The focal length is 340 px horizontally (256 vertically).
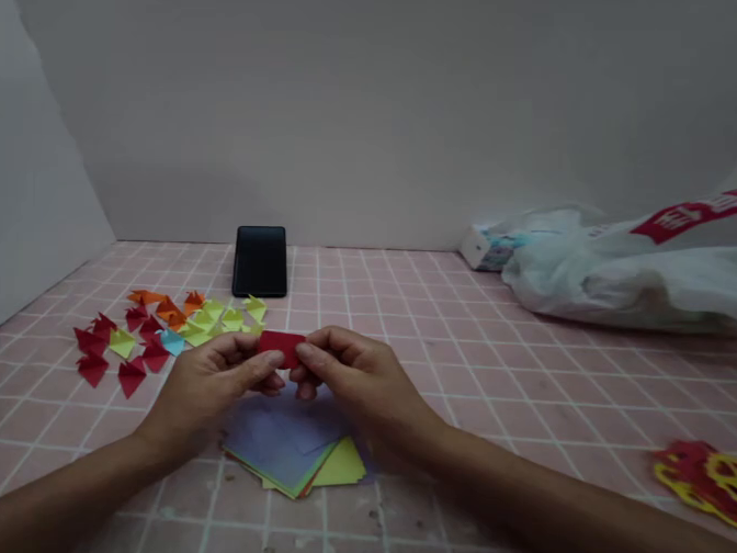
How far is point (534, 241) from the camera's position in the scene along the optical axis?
580 mm

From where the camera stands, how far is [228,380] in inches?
8.68

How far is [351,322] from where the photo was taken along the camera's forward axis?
44.8 cm

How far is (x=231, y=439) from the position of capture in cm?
25.8

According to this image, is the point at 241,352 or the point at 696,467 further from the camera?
the point at 696,467

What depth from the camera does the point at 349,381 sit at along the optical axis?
236 mm

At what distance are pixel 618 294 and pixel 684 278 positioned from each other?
5.4 cm

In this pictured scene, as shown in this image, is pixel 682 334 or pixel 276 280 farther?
pixel 682 334

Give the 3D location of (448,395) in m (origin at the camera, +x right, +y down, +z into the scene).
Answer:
(0.073, 0.154, 0.360)

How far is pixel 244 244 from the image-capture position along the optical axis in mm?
501

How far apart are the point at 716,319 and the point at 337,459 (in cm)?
50.3

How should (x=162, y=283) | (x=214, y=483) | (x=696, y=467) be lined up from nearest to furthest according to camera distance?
(x=214, y=483), (x=696, y=467), (x=162, y=283)

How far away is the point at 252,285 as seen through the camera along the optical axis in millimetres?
456

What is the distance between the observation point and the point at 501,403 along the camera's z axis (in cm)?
36.8

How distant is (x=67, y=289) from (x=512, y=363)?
591mm

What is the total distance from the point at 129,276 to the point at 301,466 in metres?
0.429

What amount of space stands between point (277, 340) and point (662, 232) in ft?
1.643

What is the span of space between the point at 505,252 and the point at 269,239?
35.5 centimetres

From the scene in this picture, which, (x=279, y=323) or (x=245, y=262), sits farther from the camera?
(x=245, y=262)

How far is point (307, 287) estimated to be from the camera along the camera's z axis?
1.623 ft

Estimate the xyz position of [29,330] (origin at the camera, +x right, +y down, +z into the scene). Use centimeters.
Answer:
(-40.3, 8.5, 31.2)

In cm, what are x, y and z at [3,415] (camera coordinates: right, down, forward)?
(-32.5, 16.8, 22.1)

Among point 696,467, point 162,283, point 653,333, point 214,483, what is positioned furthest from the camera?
point 653,333
